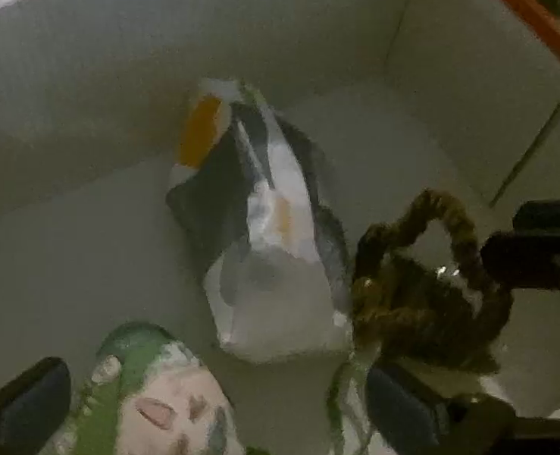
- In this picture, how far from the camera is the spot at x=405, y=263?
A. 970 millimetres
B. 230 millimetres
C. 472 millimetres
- B. 230 millimetres
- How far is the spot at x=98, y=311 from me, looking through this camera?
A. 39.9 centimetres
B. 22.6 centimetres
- B. 22.6 centimetres
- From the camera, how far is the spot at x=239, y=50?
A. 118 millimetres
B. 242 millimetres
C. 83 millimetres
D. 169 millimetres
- B. 242 millimetres
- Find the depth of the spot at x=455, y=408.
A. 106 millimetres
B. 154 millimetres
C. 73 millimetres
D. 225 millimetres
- A. 106 millimetres
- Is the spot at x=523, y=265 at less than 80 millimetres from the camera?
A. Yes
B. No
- B. No
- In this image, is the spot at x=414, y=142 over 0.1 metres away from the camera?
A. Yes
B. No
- A. Yes
